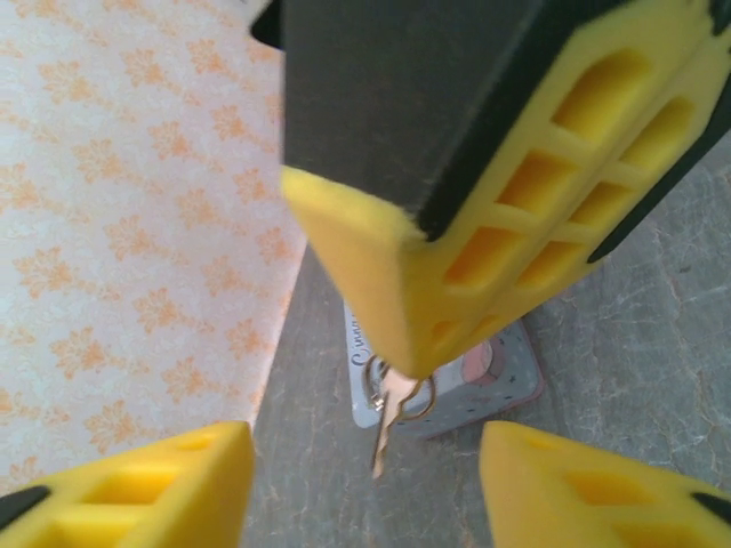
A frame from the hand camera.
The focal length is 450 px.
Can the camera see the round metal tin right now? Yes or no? No
